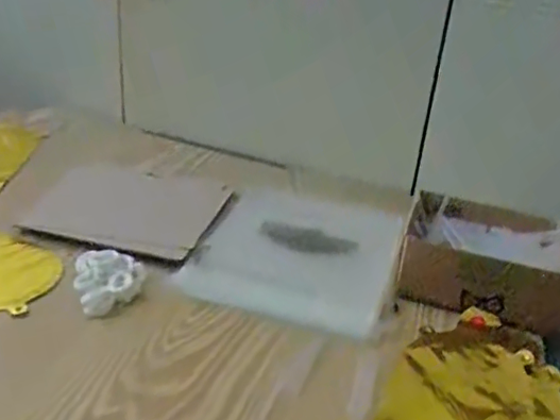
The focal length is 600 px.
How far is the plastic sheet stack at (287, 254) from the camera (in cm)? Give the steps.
Opposite edges: (176, 271), (377, 322)
True size ≈ 23.8 cm
Size in the image = √((377 - 176)² + (322 - 271)²) = 207 px
Depth = focal length × true size / size in the image = 600 × 23.8 / 207 = 69.0 cm
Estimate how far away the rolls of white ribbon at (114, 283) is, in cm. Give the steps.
Opposite edges: (72, 281), (144, 281)
True size ≈ 6.9 cm
Size in the image = 144 - 72 = 72 px
Depth = focal length × true size / size in the image = 600 × 6.9 / 72 = 57.5 cm
